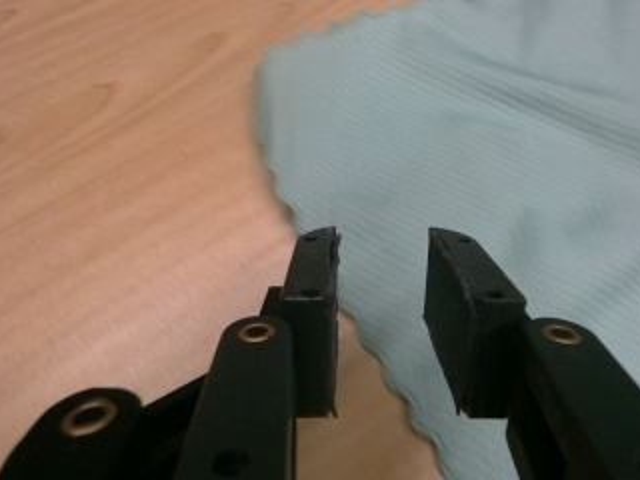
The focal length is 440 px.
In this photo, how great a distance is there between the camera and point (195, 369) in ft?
0.421

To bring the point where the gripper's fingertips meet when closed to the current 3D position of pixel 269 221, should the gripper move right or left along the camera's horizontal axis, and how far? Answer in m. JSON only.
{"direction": "left", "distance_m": 0.032}

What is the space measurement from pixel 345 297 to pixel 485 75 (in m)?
0.110

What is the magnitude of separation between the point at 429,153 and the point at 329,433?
10.1 cm

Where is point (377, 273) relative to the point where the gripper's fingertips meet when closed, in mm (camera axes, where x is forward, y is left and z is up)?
(26, -3, -3)

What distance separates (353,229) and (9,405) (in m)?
0.112

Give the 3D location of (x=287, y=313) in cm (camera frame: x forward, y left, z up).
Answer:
(7.6, 0.6, -1.3)

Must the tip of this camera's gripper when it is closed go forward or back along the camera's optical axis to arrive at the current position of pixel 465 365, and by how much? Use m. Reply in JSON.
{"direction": "back", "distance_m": 0.038}

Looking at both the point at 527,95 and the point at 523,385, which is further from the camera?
the point at 527,95

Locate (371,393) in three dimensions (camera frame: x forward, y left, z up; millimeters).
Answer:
(124, -15, -44)

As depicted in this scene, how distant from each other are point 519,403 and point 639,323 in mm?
90

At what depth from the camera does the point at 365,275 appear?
139mm

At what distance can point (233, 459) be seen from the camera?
0.050m

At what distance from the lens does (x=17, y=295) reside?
13.9cm

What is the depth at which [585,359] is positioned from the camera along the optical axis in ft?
0.200

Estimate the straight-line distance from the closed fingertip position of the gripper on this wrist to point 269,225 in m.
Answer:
0.049

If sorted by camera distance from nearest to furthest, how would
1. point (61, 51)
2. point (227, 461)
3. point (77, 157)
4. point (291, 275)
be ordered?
point (227, 461) → point (291, 275) → point (77, 157) → point (61, 51)

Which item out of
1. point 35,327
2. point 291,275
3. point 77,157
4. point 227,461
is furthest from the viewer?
point 77,157

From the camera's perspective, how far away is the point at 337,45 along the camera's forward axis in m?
0.181

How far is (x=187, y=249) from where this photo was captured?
0.144 m

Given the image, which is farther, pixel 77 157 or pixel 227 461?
pixel 77 157

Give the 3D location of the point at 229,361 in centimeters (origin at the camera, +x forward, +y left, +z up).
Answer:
(6.4, 1.3, -1.8)

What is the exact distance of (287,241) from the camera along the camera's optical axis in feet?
0.474

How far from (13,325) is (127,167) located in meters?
0.062

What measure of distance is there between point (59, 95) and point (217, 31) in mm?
68

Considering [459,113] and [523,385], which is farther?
[459,113]

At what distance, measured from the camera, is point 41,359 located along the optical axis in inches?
5.14
